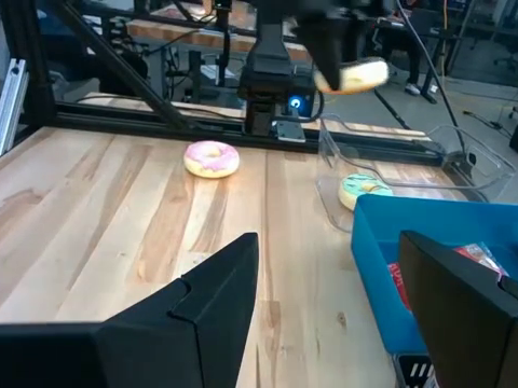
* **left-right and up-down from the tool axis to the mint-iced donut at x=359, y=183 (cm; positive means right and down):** [7.1, 11.6]
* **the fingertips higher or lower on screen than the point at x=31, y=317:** higher
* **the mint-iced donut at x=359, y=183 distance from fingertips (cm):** 41.8
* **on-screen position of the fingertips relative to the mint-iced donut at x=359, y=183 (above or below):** below
